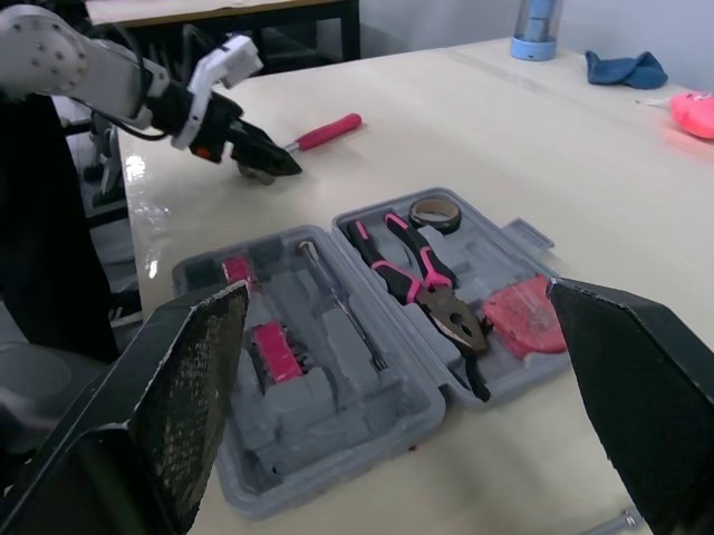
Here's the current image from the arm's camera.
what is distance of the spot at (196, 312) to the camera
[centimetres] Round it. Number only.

7

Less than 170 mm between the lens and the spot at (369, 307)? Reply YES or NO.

NO

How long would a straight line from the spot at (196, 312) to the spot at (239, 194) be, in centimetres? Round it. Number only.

38

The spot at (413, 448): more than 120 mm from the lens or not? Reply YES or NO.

YES

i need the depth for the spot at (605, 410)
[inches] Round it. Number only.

3

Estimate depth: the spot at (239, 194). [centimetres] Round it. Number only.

44

